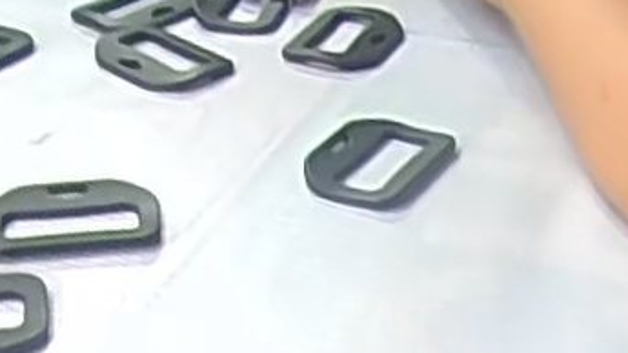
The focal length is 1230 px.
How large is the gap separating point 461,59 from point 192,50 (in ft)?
0.382

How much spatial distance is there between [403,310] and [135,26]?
9.13 inches

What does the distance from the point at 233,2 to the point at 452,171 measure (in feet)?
0.558

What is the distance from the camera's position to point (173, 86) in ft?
1.684

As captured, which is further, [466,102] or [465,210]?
[466,102]

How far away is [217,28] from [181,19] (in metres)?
0.021

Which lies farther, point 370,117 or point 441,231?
point 370,117

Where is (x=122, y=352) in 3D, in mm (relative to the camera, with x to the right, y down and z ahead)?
(-56, 52, 360)

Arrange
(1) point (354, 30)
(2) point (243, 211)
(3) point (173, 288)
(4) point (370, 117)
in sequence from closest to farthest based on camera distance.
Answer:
1. (3) point (173, 288)
2. (2) point (243, 211)
3. (4) point (370, 117)
4. (1) point (354, 30)

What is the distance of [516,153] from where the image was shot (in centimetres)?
46.5

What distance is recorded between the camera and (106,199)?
42.3 centimetres

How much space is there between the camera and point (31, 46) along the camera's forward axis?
543 millimetres

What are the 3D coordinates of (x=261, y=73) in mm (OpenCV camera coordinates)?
(-22, -43, 524)

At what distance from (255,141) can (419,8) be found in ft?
0.550

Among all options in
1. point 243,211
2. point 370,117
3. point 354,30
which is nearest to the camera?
point 243,211

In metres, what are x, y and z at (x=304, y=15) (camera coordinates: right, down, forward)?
(-0.004, -0.075, 0.579)

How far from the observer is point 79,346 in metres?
0.359

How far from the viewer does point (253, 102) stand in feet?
1.633

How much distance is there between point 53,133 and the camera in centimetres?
47.6

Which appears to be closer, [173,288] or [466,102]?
[173,288]

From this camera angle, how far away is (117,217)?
41.6cm

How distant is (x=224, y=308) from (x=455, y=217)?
3.74 inches

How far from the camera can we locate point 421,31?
56.7 centimetres
